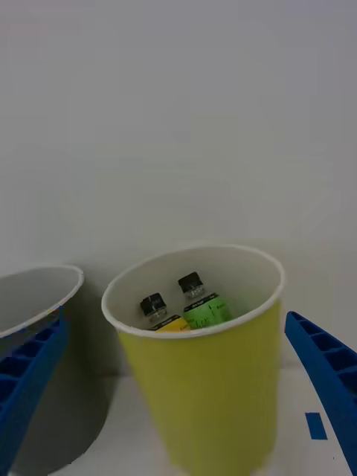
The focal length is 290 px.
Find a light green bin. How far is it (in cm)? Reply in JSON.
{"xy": [209, 380], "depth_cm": 27.3}
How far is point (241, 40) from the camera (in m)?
0.339
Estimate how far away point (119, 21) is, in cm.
34.6
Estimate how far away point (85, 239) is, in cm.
44.6
